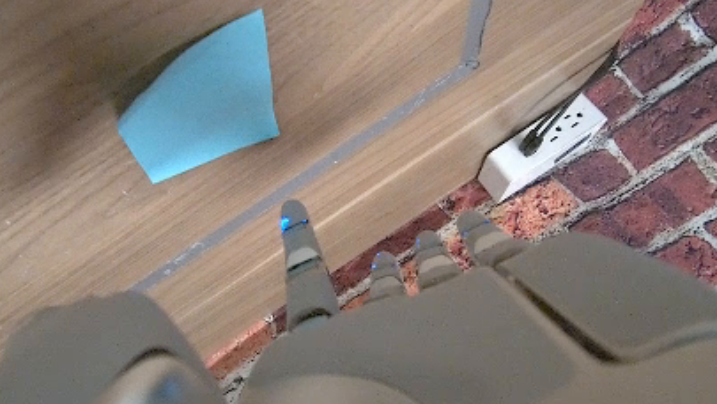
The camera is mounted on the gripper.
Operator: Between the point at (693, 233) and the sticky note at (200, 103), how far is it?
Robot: 0.633 m
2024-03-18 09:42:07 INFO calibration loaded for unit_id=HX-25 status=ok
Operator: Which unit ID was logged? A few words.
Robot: Unit HX-25
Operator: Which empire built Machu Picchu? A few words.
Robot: The Inca Empire
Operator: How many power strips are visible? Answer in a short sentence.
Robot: There is one power strip visible.
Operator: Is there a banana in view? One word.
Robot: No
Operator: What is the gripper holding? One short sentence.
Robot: The gripper isn't holding anything.
